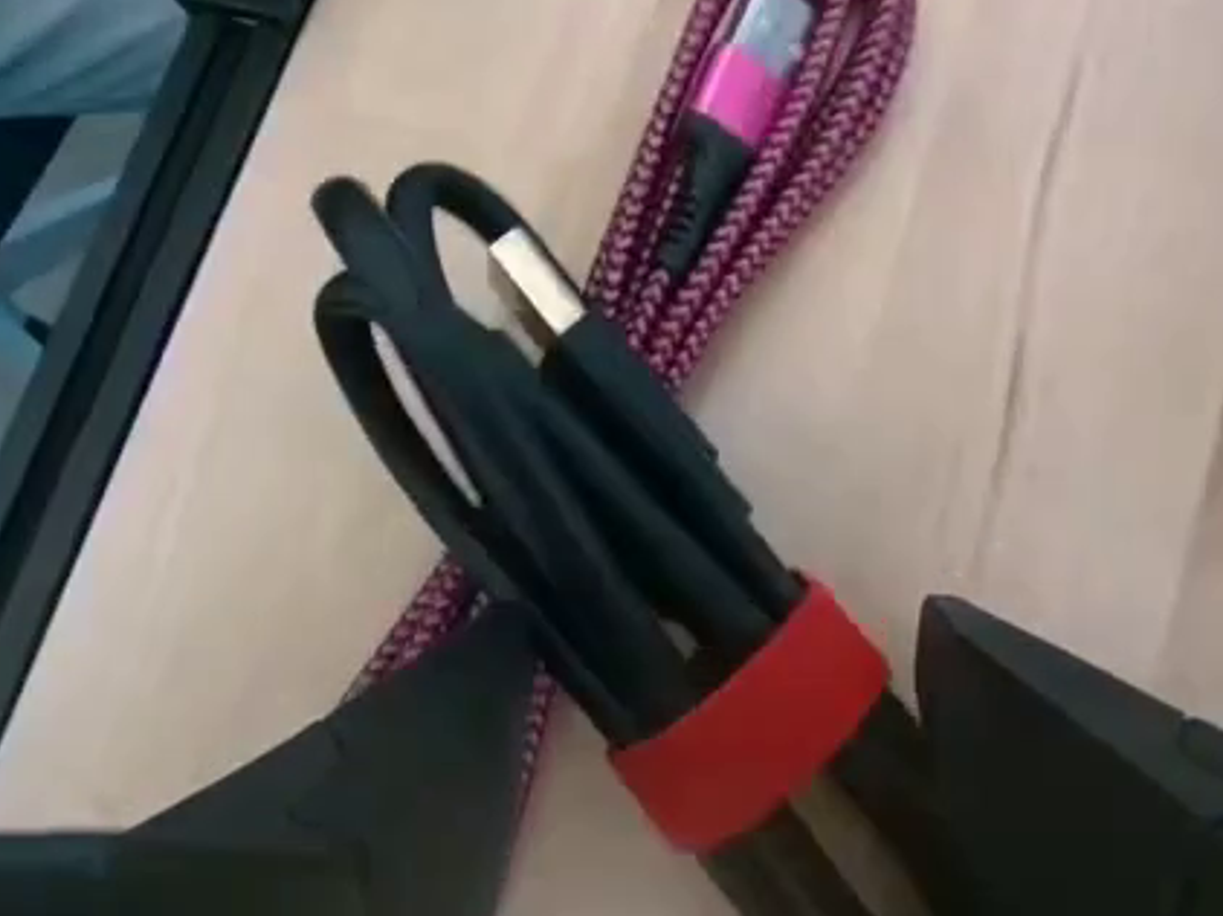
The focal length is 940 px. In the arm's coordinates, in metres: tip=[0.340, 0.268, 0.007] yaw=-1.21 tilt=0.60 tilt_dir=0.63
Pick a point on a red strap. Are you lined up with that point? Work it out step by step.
Red strap: at (754, 726)
Going straight down, the gripper lands at: (732, 637)
Error right in the image ~ 0.004 m
Error up in the image ~ -0.010 m
Image right, in the arm's axes = (cos(yaw), sin(yaw)) = (cos(-1.21), sin(-1.21)) = (0.353, -0.936)
Image up, in the arm's axes = (-sin(yaw), cos(yaw)) = (0.936, 0.353)
Move = error right * image right + error up * image up = 0.004 * (0.353, -0.936) + (-0.010) * (0.936, 0.353) = (-0.008, -0.007) m
Target = tip + move = (0.340, 0.268) + (-0.008, -0.007) = (0.332, 0.261) m
Length of the move = sqrt((-0.008)**2 + (-0.007)**2) = 0.011 m
Lined up (within 0.02 m)? 0.011 < 0.02, so yes
